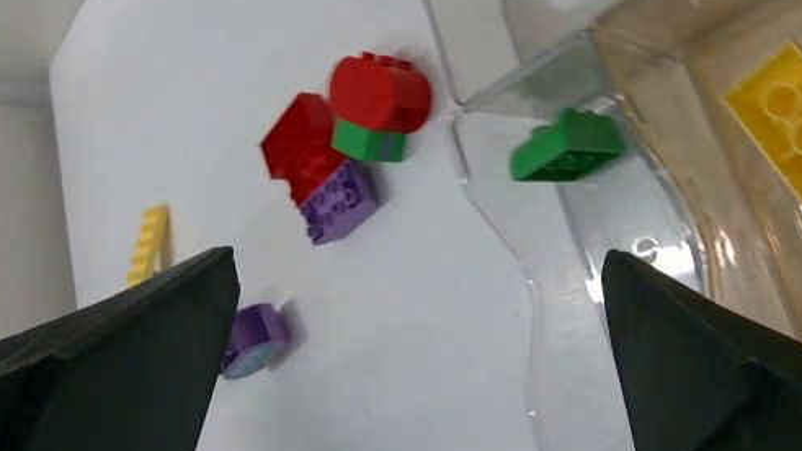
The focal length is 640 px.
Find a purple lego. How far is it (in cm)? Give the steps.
Location: (342, 203)
Edge pixels: (320, 186), (358, 224)
Apparent size = √((358 − 320)² + (224 − 186)²) = 54 px
Real size ≈ 3.5 cm
Depth = focal length × real size ÷ apparent size = 640 × 3.5 ÷ 54 = 41.5 cm
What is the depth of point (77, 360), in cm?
8.6
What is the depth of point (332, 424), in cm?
44.8
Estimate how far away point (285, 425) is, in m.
0.490
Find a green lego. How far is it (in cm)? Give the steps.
Location: (360, 144)
Edge pixels: (333, 135), (404, 153)
Apparent size = √((404 − 333)² + (153 − 135)²) = 73 px
Real size ≈ 4.5 cm
Depth = focal length × real size ÷ apparent size = 640 × 4.5 ÷ 73 = 39.5 cm
